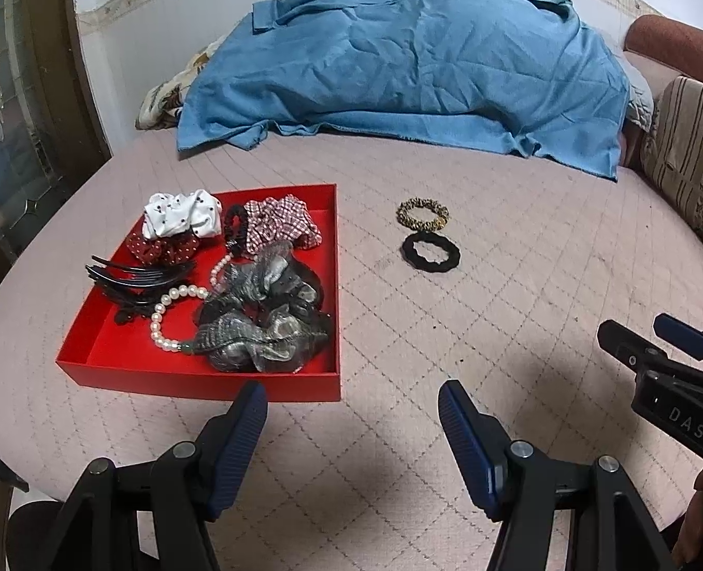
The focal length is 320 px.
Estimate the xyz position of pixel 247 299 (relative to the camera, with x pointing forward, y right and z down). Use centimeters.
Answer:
(20.2, -6.8, 0.9)

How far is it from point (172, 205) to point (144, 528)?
0.861 feet

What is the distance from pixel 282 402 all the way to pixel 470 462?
0.149 m

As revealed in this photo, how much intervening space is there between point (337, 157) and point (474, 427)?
0.462 metres

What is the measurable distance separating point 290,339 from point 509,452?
0.129 metres

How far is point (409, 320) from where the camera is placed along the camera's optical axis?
0.247m

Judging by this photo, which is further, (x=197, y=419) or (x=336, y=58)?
(x=336, y=58)

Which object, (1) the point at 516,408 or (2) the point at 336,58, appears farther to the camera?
(2) the point at 336,58

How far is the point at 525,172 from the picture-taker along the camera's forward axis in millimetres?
450

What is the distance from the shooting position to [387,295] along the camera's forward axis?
26.8 centimetres

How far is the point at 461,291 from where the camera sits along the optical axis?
0.271 meters

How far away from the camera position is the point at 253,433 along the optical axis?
0.293 feet

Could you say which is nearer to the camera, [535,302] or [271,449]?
[271,449]

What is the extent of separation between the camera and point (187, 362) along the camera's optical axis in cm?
21.1

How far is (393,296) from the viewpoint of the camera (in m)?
0.267

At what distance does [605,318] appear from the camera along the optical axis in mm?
240

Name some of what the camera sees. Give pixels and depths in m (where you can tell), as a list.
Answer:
- leopard-print scrunchie [422,213]: 0.359 m
- pearl bracelet [170,318]
- white dotted scrunchie [182,213]: 0.255 m
- red tray [328,287]
- black scrunchie [430,252]: 0.311 m

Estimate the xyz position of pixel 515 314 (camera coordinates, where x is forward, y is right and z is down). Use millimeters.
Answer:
(250, 142, 24)
